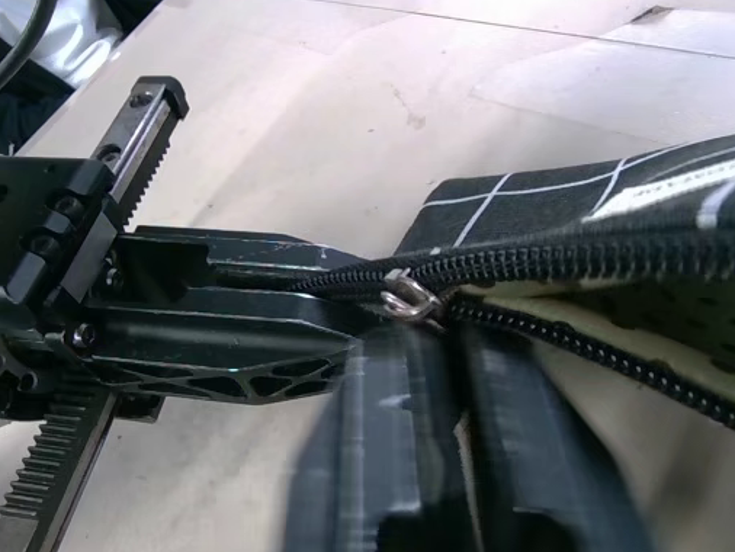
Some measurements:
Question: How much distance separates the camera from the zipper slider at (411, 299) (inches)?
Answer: roughly 3.3 in

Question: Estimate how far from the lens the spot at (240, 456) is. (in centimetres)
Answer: roughly 17.8 cm

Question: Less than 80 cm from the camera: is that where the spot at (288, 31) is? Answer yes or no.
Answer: yes

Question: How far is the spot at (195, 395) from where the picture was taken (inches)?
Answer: roughly 4.9 in

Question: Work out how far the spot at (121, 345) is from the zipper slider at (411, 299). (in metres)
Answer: roughly 0.065 m

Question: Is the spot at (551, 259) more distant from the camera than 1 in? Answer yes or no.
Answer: yes

